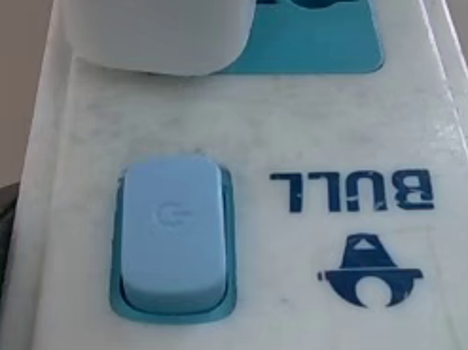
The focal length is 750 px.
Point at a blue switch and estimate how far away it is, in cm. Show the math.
Location: (175, 205)
Endpoints: (172, 156), (172, 322)
Apparent size = 322 - 156 = 166 px
True size: about 1.9 cm
Distance = focal length * true size / apparent size = 750 * 1.9 / 166 = 8.6 cm
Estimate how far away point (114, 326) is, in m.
0.076
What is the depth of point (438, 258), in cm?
8.0
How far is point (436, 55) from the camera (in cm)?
9.9
